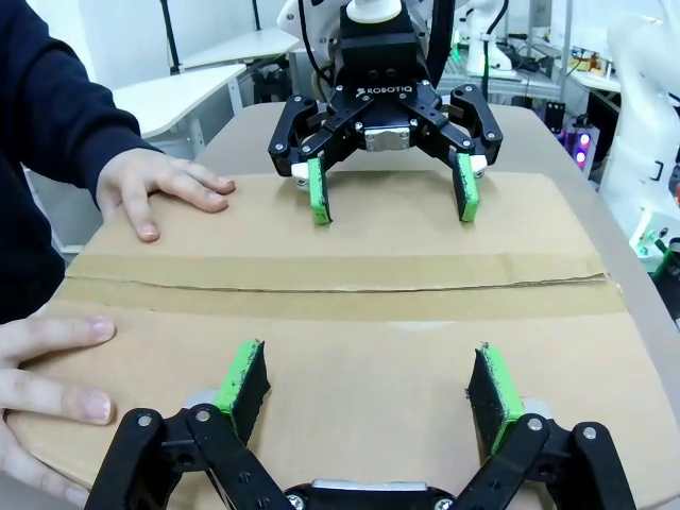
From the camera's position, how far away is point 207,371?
16.6 centimetres

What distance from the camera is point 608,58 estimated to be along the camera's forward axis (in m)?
1.222

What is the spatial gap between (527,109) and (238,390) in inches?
29.89

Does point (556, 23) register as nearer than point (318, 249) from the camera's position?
No

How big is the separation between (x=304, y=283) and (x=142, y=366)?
0.096 meters

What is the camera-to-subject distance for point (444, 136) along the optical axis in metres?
0.232

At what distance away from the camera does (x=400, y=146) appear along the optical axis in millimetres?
254

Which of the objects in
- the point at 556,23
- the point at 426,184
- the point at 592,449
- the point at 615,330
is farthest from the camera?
the point at 556,23

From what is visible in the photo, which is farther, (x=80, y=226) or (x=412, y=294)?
(x=80, y=226)

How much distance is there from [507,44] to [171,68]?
1.782 meters

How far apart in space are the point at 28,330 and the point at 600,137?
2527 millimetres

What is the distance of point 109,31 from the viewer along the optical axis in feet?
4.476

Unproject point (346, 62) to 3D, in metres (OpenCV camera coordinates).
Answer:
(0.005, -0.133, 0.236)

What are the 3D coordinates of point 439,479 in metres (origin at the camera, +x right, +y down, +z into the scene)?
(0.036, 0.079, 0.121)

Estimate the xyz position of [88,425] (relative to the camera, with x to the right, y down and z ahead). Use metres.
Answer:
(-0.117, 0.076, 0.141)

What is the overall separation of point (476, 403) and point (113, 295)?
206mm

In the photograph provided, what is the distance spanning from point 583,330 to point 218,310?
0.614ft

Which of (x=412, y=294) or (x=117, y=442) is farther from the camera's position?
(x=412, y=294)

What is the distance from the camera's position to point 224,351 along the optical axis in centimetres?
17.5

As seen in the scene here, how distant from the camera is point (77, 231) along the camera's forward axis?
5.457ft

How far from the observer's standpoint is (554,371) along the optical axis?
0.149m

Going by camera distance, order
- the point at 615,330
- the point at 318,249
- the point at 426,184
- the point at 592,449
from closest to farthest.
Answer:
the point at 592,449
the point at 615,330
the point at 318,249
the point at 426,184

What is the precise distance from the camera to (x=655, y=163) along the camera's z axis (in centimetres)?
42.5
